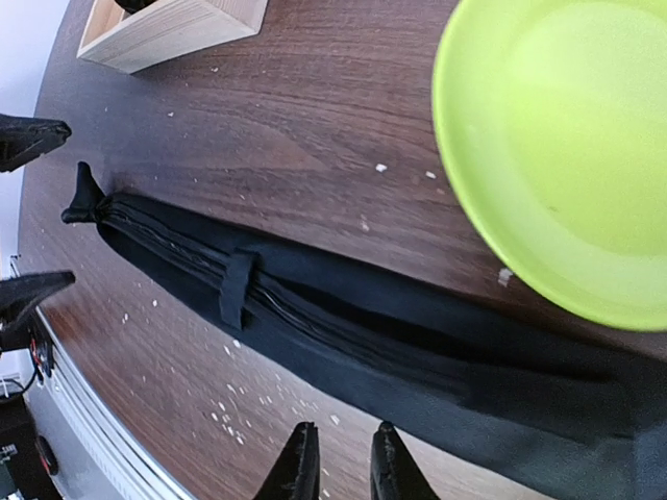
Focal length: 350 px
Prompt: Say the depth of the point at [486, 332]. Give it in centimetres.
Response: Roughly 12.4 cm

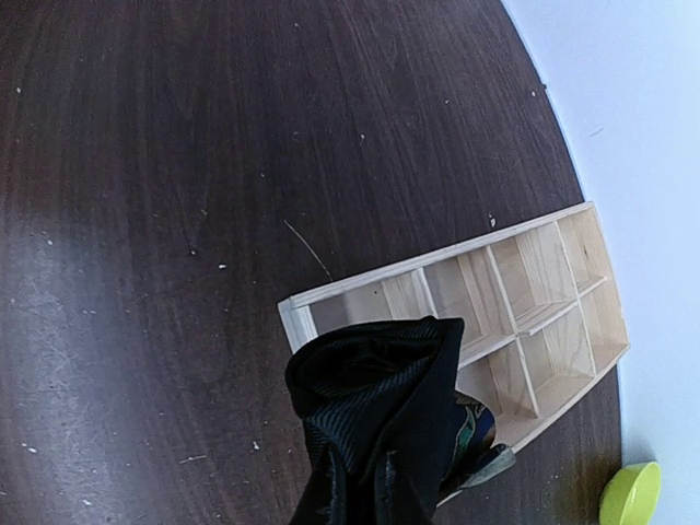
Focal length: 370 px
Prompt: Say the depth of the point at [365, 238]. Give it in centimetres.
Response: Roughly 27.8 cm

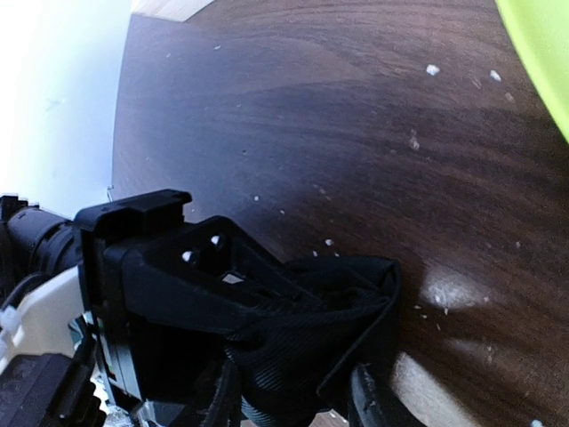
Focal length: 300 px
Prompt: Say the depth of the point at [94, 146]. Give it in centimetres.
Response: Roughly 58.9 cm

